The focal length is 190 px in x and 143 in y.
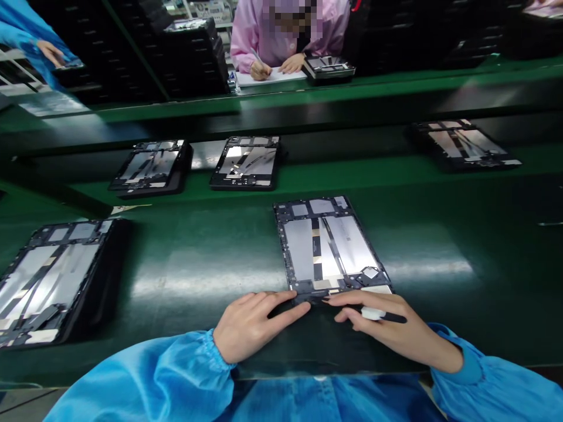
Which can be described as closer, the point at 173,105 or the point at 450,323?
the point at 450,323

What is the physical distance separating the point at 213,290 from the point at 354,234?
0.916ft

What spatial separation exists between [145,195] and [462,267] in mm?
673

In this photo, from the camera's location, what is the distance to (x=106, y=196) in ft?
1.436

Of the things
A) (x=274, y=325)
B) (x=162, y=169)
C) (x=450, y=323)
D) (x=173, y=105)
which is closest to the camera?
(x=274, y=325)

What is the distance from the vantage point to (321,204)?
38.1 cm

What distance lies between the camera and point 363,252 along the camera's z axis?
0.320m

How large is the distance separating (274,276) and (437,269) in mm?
277

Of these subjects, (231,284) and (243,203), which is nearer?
(231,284)

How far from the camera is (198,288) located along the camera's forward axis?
0.315 m

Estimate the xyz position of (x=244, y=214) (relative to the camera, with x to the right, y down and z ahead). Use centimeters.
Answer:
(-8.1, 1.0, 40.8)

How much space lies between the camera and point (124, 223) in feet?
1.306

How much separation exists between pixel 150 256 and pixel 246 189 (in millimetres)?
265

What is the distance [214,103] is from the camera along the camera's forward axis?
0.774 m

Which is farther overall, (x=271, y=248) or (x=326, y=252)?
(x=271, y=248)

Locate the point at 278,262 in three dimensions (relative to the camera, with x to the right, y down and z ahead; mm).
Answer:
(-5, 126, 343)

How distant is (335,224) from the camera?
35.4 cm

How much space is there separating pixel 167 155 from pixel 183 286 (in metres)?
0.458

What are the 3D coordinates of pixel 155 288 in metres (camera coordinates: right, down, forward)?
(-0.221, 0.181, 0.318)

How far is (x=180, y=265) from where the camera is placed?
342 millimetres

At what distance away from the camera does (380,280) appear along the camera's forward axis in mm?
288

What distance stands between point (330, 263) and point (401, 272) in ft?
0.401

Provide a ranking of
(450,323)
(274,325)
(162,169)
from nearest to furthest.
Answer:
(274,325) < (450,323) < (162,169)
